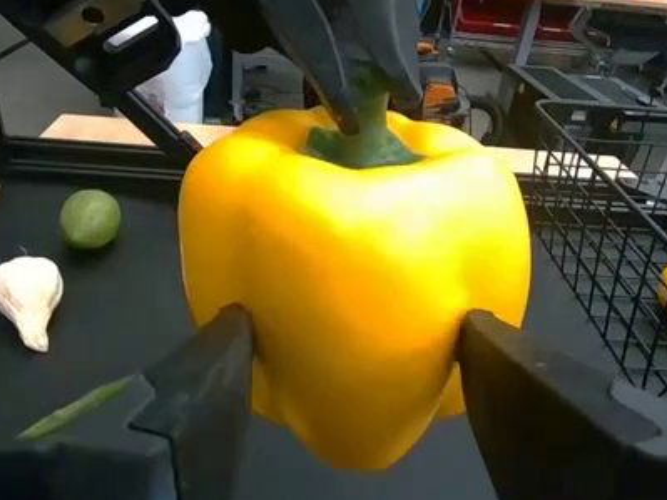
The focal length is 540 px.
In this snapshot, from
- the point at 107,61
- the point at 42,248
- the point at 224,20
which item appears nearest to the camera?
the point at 224,20

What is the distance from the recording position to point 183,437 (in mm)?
62

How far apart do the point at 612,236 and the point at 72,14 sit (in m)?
0.550

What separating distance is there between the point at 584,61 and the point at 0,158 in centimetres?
360.9

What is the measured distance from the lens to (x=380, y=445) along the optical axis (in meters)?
0.107

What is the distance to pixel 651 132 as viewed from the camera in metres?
2.015

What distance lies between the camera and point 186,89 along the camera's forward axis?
1.994 metres

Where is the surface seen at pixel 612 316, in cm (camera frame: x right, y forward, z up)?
(23.0, 45.8, -5.5)

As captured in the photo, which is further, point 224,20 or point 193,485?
point 224,20

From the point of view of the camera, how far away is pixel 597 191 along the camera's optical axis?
614mm

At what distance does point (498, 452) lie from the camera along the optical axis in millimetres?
89

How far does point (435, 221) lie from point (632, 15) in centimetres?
378.9

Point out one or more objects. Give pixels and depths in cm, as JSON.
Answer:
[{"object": "yellow pepper", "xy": [353, 275], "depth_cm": 9.1}]

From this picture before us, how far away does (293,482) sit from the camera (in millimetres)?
304

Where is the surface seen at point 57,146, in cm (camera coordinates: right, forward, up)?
(-29.2, 55.8, 11.0)

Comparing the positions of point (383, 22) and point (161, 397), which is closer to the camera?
point (161, 397)

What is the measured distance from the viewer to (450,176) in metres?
0.100

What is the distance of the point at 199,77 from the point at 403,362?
2126 millimetres
